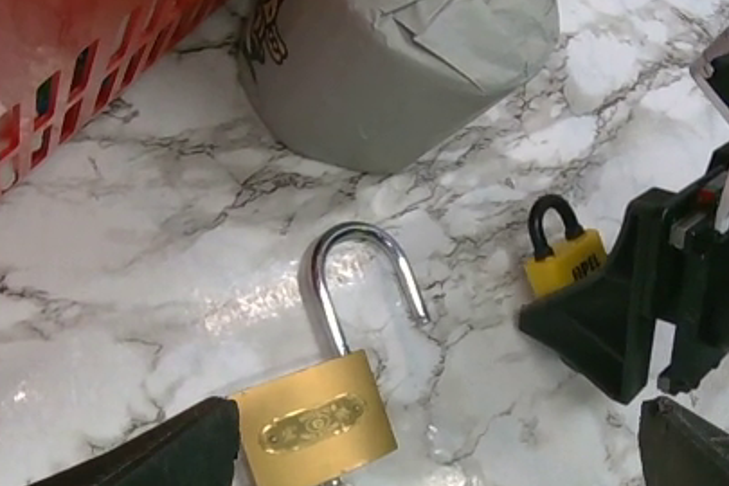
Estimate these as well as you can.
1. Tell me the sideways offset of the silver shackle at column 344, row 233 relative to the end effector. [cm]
Left: 5.3 cm
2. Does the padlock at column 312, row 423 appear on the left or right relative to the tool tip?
Left
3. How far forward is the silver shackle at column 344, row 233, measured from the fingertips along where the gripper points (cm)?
17.0 cm
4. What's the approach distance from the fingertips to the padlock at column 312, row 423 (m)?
0.084 m
